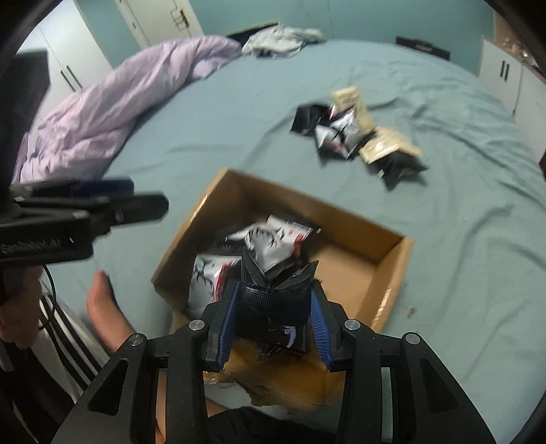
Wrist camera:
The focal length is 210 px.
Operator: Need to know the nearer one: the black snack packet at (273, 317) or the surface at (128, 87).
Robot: The black snack packet at (273, 317).
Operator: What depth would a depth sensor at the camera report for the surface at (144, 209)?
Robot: Approximately 0.110 metres.
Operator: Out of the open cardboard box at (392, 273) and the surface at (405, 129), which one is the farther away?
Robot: The surface at (405, 129).
